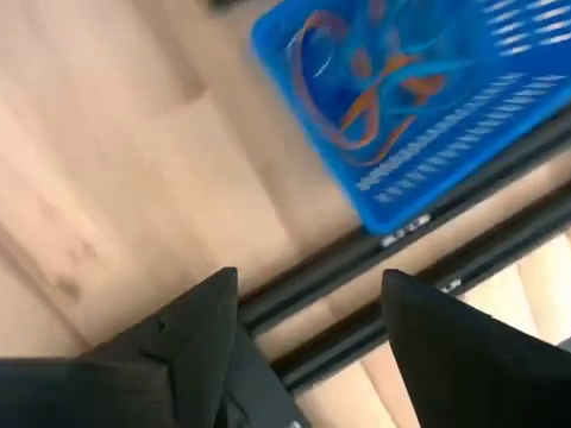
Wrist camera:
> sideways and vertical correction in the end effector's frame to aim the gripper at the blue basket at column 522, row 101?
Move the gripper 0.122 meters to the right and 0.041 meters up.
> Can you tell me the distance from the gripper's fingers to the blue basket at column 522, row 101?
I'd put it at 0.178 meters.
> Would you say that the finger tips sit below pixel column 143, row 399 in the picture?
No.
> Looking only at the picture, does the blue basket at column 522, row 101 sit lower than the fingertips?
No.
